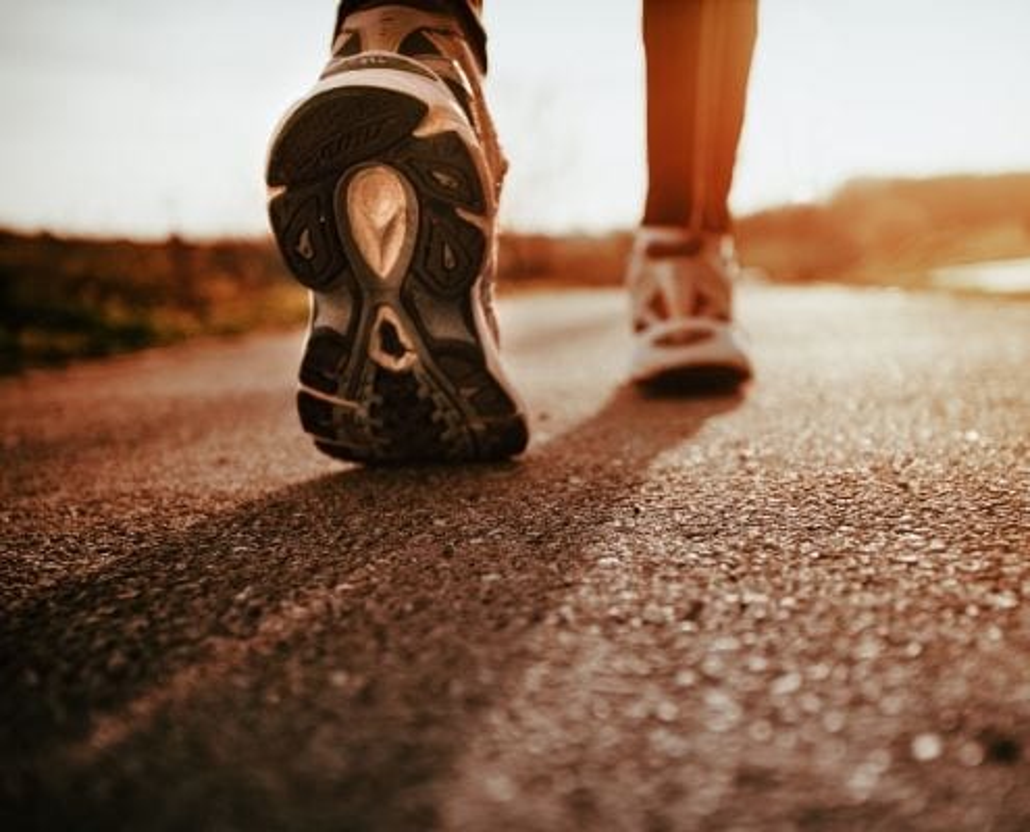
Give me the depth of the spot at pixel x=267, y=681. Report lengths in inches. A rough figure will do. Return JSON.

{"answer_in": 14}

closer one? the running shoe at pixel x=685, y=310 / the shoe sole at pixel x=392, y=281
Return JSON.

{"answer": "shoe sole"}

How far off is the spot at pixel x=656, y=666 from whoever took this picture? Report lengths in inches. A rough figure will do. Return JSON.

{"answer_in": 14}

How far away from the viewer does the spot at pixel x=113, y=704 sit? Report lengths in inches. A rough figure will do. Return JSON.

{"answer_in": 14}

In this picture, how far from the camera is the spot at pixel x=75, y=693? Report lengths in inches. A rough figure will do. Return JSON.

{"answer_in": 14}

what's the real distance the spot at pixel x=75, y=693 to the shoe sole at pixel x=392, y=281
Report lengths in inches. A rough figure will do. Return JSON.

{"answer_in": 10}

